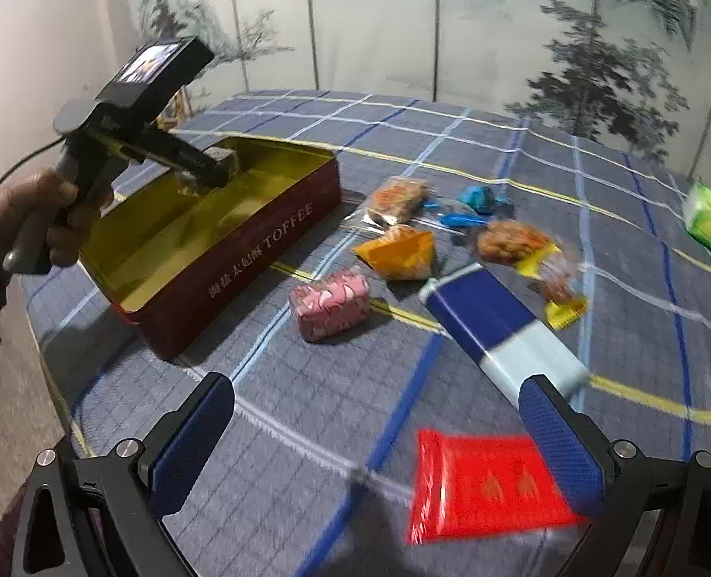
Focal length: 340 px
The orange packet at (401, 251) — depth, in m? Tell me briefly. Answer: Looking through the camera, the orange packet at (401, 251) is about 0.230 metres away.
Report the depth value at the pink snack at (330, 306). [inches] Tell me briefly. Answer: From where the picture was taken, the pink snack at (330, 306) is about 8.1 inches away.
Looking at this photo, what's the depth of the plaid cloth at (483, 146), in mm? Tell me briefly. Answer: Relative to the camera, the plaid cloth at (483, 146) sits at a depth of 421 millimetres.
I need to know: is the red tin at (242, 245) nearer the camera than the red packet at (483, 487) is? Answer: No.
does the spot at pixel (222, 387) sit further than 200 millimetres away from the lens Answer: No.
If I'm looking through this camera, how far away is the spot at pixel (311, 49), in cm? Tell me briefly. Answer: From the viewpoint of this photo, the spot at pixel (311, 49) is 109.8 centimetres away.
